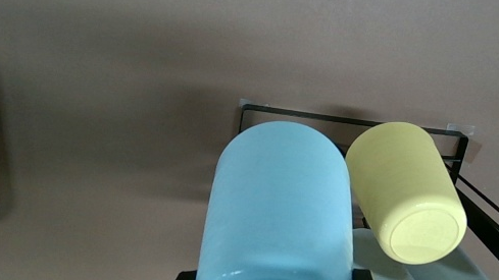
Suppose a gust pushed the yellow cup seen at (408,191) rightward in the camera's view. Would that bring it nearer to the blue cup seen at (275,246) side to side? no
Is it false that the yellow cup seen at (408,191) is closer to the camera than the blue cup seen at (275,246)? yes
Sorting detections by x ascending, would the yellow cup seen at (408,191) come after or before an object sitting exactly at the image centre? after
